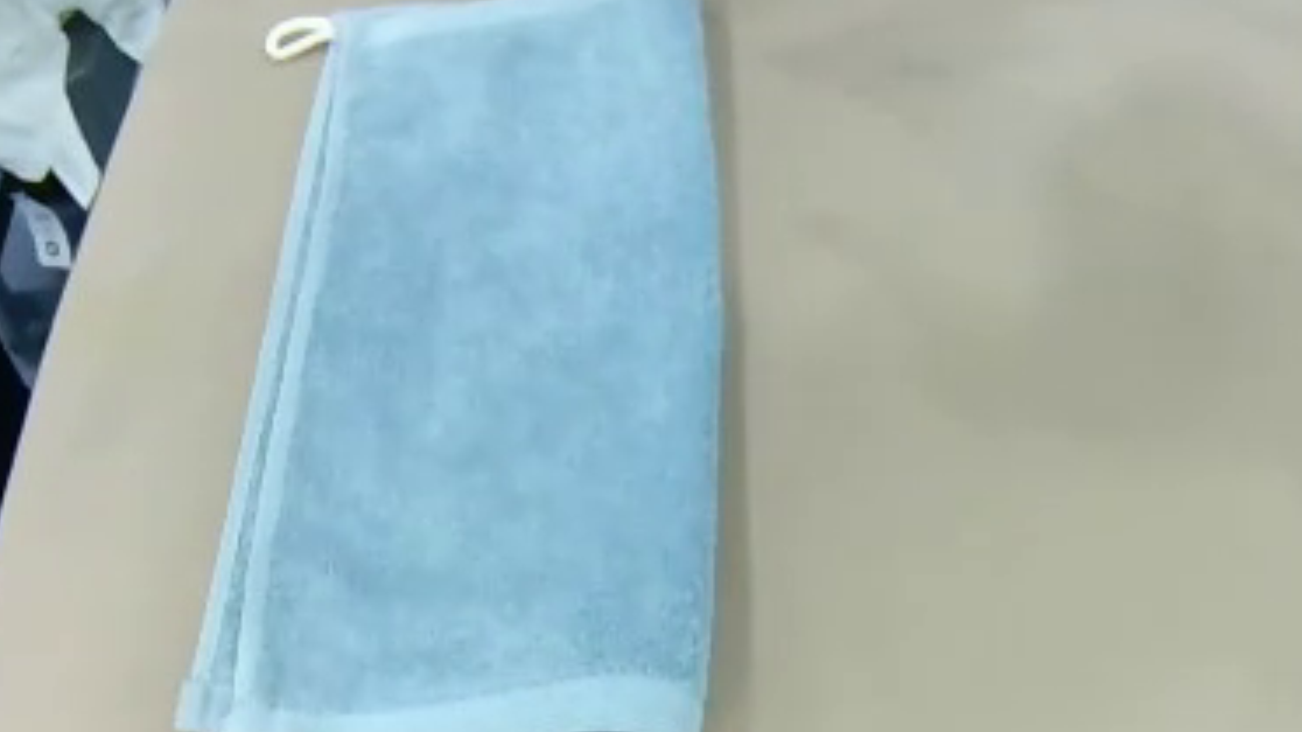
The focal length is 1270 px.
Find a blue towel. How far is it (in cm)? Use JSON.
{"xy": [470, 527], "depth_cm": 42.9}
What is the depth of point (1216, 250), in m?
0.476
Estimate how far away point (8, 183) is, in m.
1.310
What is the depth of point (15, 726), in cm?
40.6
